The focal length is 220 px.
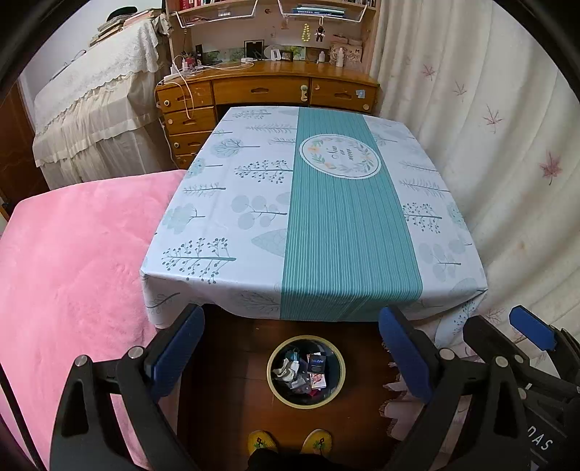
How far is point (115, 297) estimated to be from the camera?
41.4cm

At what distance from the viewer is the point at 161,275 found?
31.8 centimetres

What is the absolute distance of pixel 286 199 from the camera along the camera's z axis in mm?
414

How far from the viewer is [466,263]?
1.126ft

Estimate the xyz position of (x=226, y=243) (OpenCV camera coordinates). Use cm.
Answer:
(-10.2, -0.2, 35.4)

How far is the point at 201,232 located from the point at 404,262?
35.3 cm

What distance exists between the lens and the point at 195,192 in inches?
16.60

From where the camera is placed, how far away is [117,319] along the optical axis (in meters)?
0.387

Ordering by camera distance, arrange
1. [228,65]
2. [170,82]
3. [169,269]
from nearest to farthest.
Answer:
[169,269] < [170,82] < [228,65]

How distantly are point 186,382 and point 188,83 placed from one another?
1.418 m

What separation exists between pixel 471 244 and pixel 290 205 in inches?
16.02

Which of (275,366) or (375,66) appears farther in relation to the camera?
(375,66)

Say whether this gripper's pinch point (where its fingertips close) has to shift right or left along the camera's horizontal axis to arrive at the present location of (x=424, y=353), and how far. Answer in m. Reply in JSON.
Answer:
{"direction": "right", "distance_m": 0.053}

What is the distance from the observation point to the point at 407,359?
7.6 cm

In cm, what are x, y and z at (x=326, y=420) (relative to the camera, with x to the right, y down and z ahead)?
(15.0, 70.0, 67.9)

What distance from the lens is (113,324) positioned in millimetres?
379

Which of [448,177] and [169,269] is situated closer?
[169,269]

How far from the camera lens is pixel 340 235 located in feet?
1.215

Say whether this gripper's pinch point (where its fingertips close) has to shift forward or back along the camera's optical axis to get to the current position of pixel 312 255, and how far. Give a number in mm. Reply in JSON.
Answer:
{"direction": "forward", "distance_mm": 216}

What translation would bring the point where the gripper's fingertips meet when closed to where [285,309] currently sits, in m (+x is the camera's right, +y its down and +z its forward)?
(-0.006, 0.076, 0.241)

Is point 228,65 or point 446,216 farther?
point 228,65

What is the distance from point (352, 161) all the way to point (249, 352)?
2.634 ft

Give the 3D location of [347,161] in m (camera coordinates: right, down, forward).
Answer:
(0.141, -0.199, 0.496)

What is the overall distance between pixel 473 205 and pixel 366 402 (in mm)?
823

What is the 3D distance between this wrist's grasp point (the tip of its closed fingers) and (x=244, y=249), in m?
0.230

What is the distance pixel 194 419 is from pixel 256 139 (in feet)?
3.457

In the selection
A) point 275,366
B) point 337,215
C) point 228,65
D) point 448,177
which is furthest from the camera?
point 228,65
